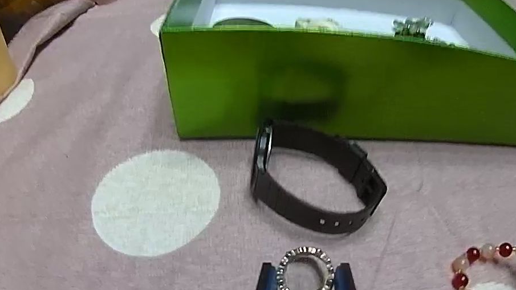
[request] Is the black watch slimmer than 9.4 cm?
(1) No
(2) Yes
[reply] 2
[request] in the photo, does the green box at column 356, row 84 have to go down or up to get to the black watch?
(1) up
(2) down
[reply] 2
[request] which direction does the black watch have to move sideways to be centered in the pic?
(1) right
(2) left
[reply] 2
[request] In this wrist photo, which way must the green box at column 356, row 84 be shifted sideways to sit at the horizontal centre?
(1) left
(2) right
[reply] 1
